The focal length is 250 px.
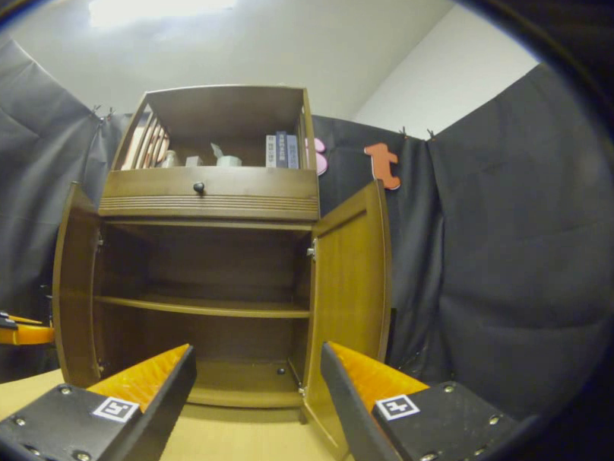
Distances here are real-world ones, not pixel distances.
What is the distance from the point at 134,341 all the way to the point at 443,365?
1.308m

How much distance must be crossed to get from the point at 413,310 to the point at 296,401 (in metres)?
0.767

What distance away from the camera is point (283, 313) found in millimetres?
504

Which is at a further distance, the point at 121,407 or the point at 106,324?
the point at 106,324

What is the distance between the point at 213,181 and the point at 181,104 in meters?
0.516

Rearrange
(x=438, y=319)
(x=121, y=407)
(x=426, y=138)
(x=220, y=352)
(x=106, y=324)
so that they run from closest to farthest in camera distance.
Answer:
(x=121, y=407) → (x=106, y=324) → (x=220, y=352) → (x=438, y=319) → (x=426, y=138)

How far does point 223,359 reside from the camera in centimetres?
72.5

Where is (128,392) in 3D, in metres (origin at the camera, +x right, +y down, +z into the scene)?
(-0.074, 0.081, 0.061)

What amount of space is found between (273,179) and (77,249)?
47.7cm

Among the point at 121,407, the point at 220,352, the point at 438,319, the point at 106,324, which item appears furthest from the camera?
the point at 438,319

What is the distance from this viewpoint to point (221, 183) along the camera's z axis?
0.537 metres

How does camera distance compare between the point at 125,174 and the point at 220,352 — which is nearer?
the point at 125,174

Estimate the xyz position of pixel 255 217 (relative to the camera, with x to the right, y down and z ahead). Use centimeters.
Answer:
(-11.4, -3.4, 53.3)

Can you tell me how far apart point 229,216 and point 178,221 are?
11.9 centimetres

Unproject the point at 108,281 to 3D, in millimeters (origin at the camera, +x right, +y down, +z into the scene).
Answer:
(-485, 137, 440)

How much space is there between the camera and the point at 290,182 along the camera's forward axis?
22.95 inches

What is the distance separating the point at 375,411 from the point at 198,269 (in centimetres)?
81.6

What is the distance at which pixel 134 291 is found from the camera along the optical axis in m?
0.585

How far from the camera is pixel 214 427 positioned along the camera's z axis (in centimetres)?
35.9

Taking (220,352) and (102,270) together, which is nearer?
(102,270)

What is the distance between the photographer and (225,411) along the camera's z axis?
439 mm

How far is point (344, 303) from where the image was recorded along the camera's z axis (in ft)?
1.198

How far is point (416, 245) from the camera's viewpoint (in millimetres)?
1105
